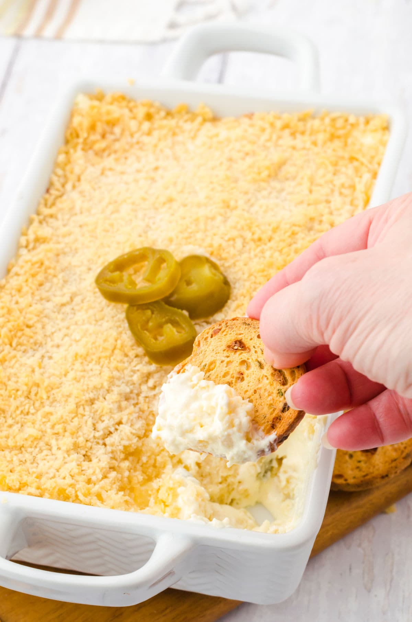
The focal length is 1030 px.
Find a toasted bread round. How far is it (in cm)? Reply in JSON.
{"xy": [248, 373], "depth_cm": 36.8}
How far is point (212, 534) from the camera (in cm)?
34.7
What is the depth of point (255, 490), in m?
0.396
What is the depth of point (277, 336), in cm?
33.1
